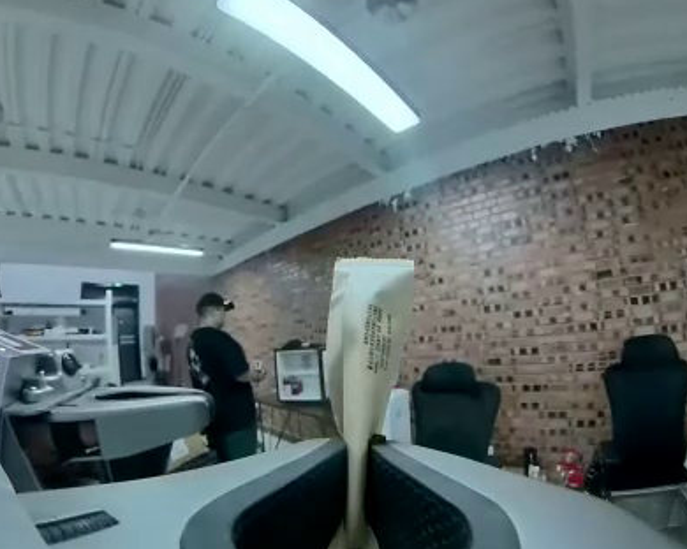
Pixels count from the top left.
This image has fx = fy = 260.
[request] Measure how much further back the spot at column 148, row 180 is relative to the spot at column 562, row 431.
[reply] Roughly 1.33 m.
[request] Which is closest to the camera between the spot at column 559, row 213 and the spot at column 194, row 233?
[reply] The spot at column 559, row 213.
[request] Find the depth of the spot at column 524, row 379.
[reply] Roughly 1.74 m.
